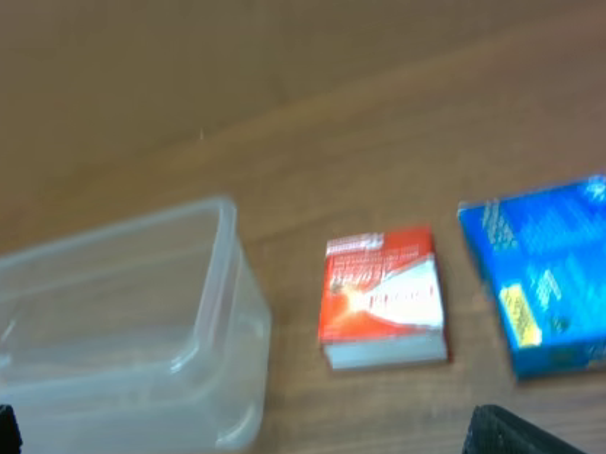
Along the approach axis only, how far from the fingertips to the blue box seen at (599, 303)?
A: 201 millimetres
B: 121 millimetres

B

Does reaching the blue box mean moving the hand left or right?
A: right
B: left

A

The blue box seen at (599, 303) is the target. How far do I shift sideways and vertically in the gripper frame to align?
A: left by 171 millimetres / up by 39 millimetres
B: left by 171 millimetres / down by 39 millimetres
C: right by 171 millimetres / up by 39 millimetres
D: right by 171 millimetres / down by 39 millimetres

D

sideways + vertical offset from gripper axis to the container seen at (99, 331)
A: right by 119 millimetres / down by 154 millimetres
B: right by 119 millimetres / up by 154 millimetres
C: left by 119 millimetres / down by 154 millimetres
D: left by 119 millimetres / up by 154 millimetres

C

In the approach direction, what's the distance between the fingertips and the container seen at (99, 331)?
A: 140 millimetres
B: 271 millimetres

B

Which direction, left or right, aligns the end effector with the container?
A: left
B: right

A

